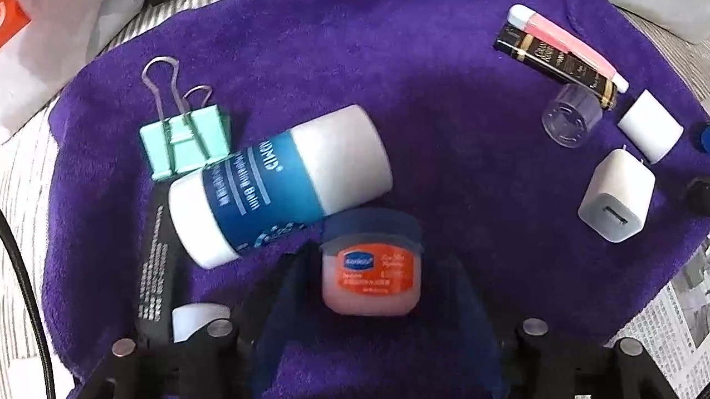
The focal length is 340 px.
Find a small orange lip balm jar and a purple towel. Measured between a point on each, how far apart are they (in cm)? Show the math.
Small orange lip balm jar: pixel (371, 246), depth: about 10.9 cm
Purple towel: pixel (396, 38), depth: about 18.3 cm
Gap across the image: about 10.1 cm
Depth gap = 18.3 - 10.9 = 7.4 cm
Straight-line distance = sqrt(gap across the image^2 + depth gap^2) = sqrt(10.1^2 + 7.4^2) = 12.5 cm
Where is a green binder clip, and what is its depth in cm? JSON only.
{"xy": [182, 143], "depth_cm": 13.6}
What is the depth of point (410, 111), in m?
0.16
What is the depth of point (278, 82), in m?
0.17
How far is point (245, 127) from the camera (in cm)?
15.5
